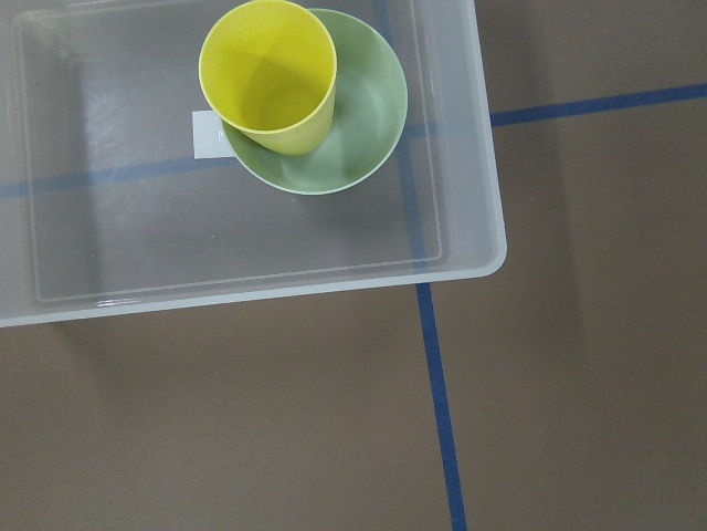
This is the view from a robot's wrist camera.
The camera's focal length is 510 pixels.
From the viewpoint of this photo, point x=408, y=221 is 362 mm away.
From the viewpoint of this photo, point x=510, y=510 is 350 mm away.
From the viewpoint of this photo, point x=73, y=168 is 366 mm away.
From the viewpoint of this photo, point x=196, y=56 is 371 mm away.
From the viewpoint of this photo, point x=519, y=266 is 359 mm away.
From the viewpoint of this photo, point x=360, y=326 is 358 mm away.
